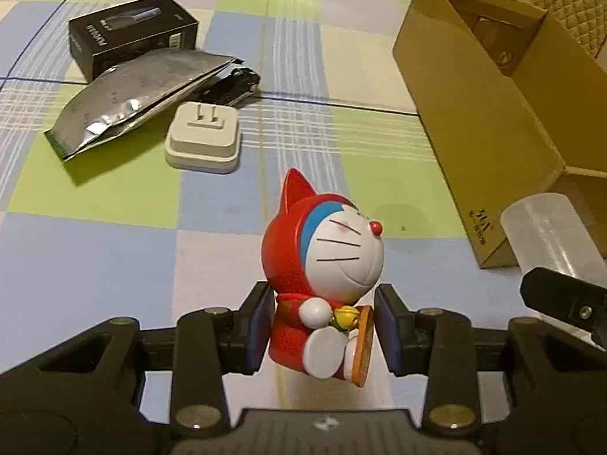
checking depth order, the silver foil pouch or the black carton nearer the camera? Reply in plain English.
In the comparison between the silver foil pouch and the black carton, the closer to the camera is the silver foil pouch.
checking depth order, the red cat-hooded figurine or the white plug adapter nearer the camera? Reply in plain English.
In the comparison between the red cat-hooded figurine and the white plug adapter, the closer to the camera is the red cat-hooded figurine.
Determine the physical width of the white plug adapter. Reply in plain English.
Measured across, the white plug adapter comes to 6.3 cm.
